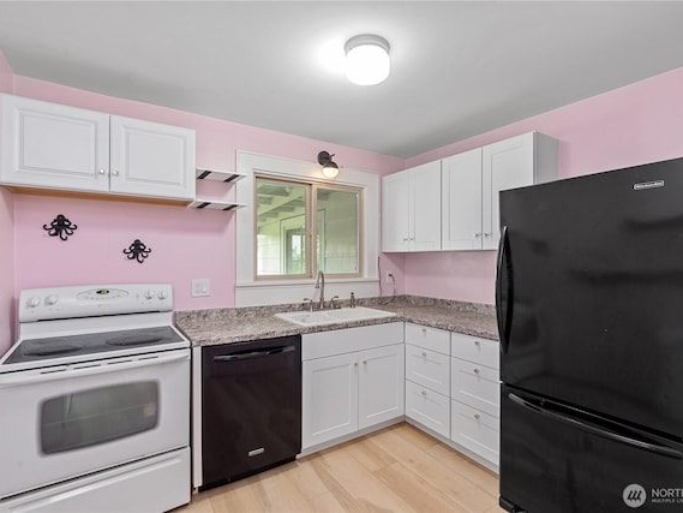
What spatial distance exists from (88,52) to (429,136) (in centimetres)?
234

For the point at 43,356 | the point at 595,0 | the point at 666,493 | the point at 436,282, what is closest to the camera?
the point at 666,493

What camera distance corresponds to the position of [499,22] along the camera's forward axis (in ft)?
4.99

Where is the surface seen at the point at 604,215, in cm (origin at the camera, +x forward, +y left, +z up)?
(132, -101, 16)

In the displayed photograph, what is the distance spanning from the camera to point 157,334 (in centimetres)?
205

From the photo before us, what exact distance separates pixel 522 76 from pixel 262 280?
88.9 inches

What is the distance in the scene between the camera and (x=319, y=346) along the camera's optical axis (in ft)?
7.79

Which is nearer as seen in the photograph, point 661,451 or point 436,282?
point 661,451

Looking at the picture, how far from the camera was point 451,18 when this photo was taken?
150cm

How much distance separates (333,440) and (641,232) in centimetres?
217

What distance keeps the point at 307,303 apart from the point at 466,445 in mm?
1572

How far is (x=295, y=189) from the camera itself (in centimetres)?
311

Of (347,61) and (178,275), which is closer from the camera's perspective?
(347,61)

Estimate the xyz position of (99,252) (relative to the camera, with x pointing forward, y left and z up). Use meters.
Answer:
(2.24, 1.52, 0.02)

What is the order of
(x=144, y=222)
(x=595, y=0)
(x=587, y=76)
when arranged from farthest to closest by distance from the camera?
(x=144, y=222) > (x=587, y=76) > (x=595, y=0)

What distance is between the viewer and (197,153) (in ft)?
8.40

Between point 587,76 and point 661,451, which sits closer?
point 661,451

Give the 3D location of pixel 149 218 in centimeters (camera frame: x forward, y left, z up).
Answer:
(241, 130, 26)

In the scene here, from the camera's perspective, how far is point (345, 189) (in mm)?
3352

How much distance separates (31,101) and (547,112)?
10.2ft

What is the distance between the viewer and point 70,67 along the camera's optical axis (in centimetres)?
194

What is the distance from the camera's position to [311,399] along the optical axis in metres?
2.34

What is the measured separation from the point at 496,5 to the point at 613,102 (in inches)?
49.1
